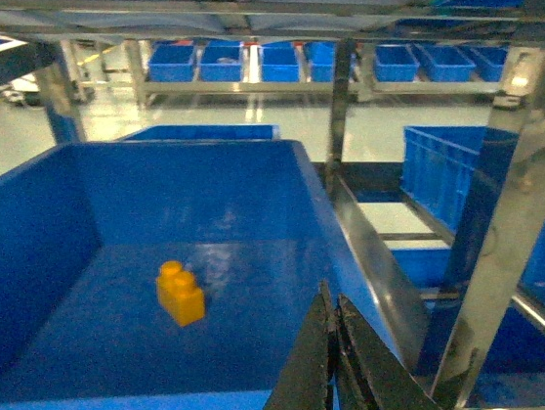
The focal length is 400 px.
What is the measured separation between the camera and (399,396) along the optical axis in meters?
0.065

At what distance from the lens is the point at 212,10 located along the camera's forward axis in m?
0.413

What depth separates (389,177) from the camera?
107.9cm

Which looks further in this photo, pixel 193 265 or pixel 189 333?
pixel 193 265

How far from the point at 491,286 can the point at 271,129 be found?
0.811m

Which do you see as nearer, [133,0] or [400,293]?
[133,0]

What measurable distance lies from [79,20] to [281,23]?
0.898ft

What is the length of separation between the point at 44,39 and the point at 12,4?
0.479 m

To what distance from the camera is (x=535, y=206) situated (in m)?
0.250

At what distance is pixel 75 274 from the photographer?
563 millimetres

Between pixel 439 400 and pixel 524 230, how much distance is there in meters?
0.196

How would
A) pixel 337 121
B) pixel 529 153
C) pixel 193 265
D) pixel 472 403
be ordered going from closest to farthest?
1. pixel 529 153
2. pixel 472 403
3. pixel 193 265
4. pixel 337 121

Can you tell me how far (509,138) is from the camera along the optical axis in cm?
23.4

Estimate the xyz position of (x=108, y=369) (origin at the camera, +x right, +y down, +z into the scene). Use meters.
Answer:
(-0.172, 0.173, 0.415)

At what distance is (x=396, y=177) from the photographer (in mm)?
1077

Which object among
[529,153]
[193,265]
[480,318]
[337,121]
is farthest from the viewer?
[337,121]

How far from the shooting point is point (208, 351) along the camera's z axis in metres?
0.434

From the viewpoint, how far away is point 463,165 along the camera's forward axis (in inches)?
27.64

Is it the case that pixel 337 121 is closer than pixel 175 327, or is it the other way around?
pixel 175 327

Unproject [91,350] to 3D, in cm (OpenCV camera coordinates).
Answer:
(-20.0, 16.2, 43.8)

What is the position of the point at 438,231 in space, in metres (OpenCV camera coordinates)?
(0.356, 0.057, 0.828)

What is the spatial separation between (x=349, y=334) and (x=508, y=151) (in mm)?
210

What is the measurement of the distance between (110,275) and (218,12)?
0.383 meters
